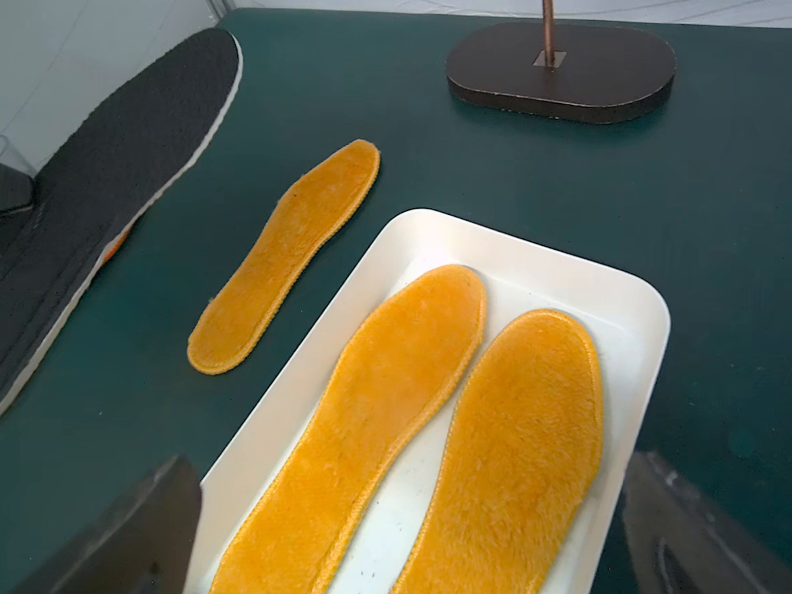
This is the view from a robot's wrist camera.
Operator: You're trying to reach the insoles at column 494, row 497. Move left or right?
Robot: right
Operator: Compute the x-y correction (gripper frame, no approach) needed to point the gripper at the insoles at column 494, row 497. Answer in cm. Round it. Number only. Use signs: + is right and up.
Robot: [5, -14]
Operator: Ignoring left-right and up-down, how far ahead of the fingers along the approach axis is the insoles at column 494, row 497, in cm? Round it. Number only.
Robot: 10
